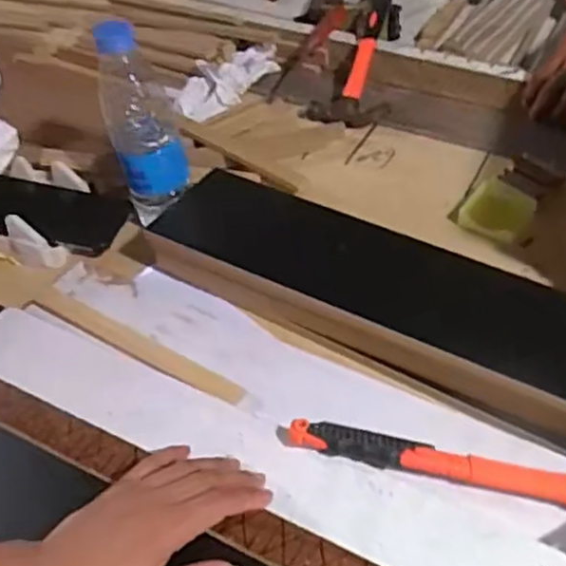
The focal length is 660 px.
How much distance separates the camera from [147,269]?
27.56 inches

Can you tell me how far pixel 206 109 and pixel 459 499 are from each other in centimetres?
61.3

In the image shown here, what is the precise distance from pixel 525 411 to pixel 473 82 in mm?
498

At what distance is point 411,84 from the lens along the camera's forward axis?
86.9 centimetres

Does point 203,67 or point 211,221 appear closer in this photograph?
point 211,221

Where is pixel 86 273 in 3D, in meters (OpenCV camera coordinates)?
(-0.186, -0.007, 0.680)

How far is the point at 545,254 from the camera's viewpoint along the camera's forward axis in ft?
2.48

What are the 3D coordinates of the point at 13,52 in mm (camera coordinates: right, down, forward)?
(-378, -326, 1046)

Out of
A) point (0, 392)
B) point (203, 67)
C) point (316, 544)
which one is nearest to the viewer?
point (316, 544)

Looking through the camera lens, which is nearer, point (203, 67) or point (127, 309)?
point (127, 309)

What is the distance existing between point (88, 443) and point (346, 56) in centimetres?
64.8

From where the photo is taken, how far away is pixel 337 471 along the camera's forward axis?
19.10 inches

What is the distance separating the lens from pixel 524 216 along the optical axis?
68.7cm

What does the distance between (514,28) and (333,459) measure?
2.429 feet

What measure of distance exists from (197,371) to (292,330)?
9.9 cm

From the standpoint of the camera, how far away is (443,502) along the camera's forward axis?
17.91 inches

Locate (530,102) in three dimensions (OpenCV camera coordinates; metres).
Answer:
(0.311, -0.227, 0.811)

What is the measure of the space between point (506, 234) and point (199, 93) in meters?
0.44

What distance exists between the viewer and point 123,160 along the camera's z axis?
68.5 centimetres

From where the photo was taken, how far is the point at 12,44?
1056 millimetres

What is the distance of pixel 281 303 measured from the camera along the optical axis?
604 mm

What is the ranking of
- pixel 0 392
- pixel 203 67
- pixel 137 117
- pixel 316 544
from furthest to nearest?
pixel 203 67 > pixel 137 117 > pixel 0 392 > pixel 316 544
